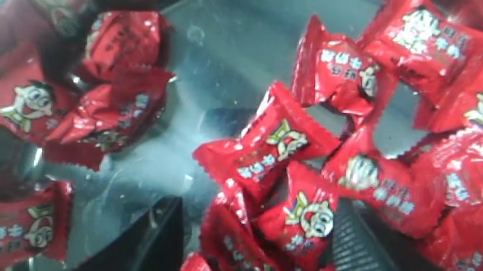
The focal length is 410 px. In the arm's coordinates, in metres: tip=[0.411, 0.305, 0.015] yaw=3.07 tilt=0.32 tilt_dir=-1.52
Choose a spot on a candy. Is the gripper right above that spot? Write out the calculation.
Candy: pixel (283, 134)
Where the gripper would land: (261, 219)
Offset right in the image ≈ 0.006 m
Offset up in the image ≈ 0.027 m
Image right, in the arm's axes = (cos(yaw), sin(yaw)) = (cos(3.07), sin(3.07)) = (-0.997, 0.072)
Image up, in the arm's axes = (-sin(yaw), cos(yaw)) = (-0.072, -0.997)
Move = offset right · image right + offset up · image up = 0.006 · (-0.997, 0.072) + 0.027 · (-0.072, -0.997) = (-0.008, -0.026) m
Target = tip + move = (0.411, 0.305) + (-0.008, -0.026) = (0.403, 0.279) m
Length of the move = √((-0.008)² + (-0.026)²) = 0.027 m
Lined up (within 0.02 m)? 0.027 ≥ 0.02, so no
